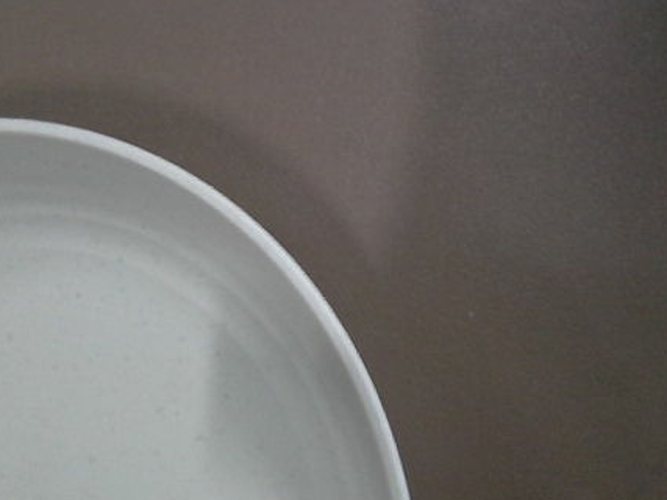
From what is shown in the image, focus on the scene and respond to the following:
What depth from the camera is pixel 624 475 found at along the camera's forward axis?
0.161 m

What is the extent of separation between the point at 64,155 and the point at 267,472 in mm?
87

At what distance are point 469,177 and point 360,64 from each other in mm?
37

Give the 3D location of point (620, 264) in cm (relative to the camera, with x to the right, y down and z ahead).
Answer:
(6.4, 0.3, 16.0)

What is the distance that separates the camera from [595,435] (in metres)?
0.162

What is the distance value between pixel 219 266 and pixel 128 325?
30mm

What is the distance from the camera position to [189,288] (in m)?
0.173

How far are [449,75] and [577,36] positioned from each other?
0.097 feet

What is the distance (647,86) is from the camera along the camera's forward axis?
0.516ft

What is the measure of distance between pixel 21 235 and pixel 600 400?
0.467ft

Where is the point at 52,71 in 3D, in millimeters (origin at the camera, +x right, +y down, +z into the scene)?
(-73, -46, 186)

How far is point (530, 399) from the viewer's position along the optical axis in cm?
16.5

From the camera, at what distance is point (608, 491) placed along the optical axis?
0.162 m

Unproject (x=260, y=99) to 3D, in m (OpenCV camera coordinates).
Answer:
(-0.018, -0.037, 0.175)

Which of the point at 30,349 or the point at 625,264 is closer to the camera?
the point at 625,264

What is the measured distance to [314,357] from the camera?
161mm

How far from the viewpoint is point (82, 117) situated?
18.5cm

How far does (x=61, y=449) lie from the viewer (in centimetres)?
18.3

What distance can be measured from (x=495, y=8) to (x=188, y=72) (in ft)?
0.249
